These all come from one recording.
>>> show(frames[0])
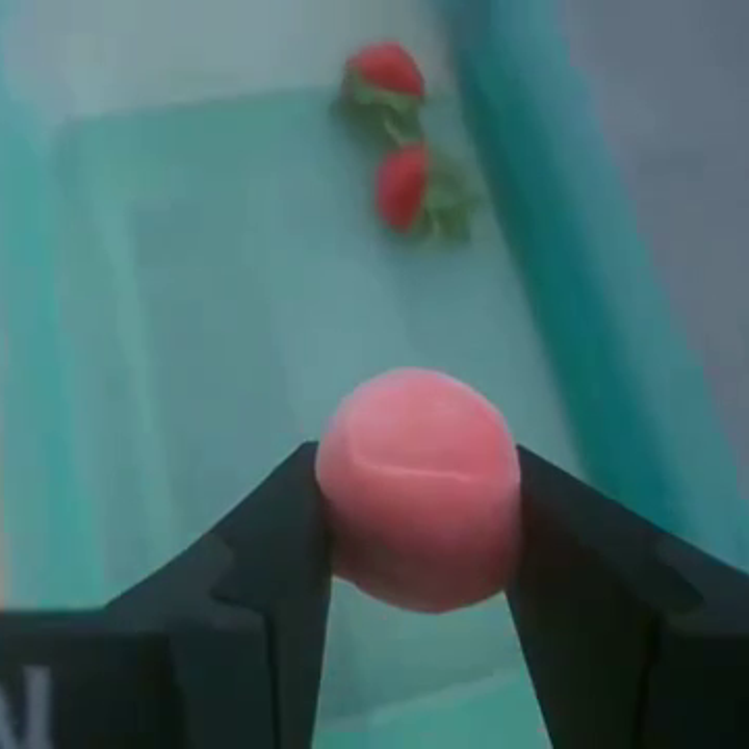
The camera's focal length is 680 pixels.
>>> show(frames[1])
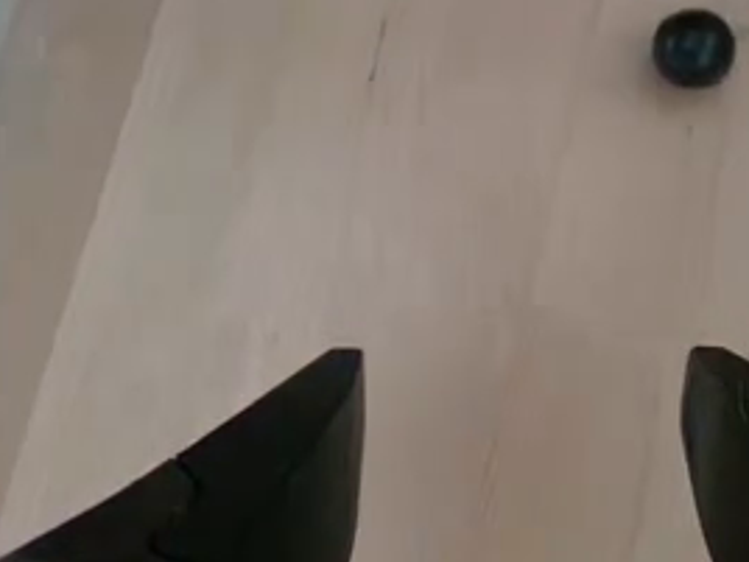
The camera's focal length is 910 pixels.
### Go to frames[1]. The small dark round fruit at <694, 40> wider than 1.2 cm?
yes

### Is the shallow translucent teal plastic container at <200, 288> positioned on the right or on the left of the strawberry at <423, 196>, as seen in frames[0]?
left

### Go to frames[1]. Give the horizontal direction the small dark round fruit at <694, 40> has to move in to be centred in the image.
left

